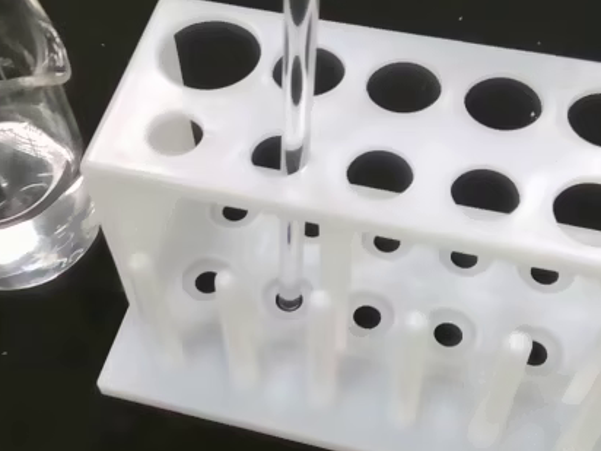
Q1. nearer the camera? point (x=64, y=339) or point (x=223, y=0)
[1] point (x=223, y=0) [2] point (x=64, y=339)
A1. [2]

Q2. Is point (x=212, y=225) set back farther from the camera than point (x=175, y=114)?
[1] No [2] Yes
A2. [2]

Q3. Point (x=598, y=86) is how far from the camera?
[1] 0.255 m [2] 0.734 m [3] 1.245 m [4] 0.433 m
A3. [1]

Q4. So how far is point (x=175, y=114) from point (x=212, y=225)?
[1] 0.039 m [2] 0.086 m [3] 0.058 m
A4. [2]

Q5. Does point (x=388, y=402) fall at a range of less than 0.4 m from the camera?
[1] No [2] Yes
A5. [2]

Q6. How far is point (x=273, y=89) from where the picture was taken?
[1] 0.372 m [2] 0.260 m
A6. [2]

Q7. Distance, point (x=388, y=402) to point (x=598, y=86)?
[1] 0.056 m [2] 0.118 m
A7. [2]

